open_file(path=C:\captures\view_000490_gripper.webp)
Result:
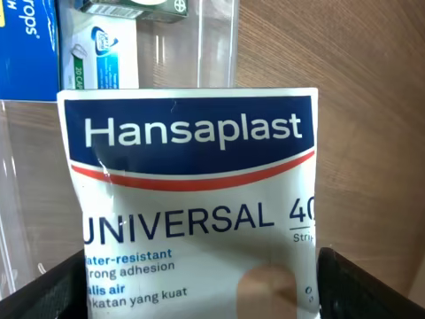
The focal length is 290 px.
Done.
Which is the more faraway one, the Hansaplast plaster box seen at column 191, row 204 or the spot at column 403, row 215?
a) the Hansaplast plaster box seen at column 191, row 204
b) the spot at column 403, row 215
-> b)
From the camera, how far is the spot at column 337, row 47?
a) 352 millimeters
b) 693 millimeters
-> a)
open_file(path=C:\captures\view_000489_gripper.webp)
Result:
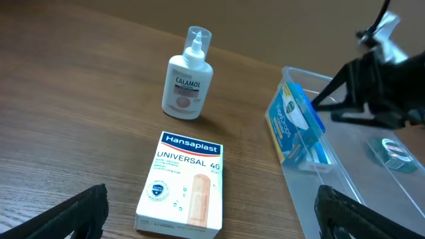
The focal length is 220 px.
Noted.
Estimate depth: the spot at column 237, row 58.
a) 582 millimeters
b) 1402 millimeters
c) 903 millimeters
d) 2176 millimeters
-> a)
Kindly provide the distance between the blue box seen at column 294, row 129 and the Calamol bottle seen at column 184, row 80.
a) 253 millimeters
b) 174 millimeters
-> b)
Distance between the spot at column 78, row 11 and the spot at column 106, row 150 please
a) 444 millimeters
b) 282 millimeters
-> a)
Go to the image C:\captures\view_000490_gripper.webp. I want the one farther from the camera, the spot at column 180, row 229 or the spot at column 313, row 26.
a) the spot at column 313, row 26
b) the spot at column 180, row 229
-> a)
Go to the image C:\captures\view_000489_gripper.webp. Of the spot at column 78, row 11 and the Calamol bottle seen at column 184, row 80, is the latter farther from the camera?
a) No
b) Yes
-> a)
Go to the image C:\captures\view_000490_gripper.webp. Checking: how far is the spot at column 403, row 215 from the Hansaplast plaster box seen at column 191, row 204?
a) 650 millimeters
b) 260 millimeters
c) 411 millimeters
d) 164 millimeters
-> a)
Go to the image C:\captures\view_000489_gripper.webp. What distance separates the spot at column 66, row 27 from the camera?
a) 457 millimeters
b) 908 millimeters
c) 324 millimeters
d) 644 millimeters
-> a)
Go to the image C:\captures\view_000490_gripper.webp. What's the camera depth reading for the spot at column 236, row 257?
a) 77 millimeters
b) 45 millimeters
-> a)
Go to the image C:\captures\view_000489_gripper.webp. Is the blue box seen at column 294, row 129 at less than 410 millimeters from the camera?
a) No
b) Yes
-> b)
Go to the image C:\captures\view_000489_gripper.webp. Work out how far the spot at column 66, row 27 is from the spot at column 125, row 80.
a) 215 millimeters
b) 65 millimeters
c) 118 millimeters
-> a)
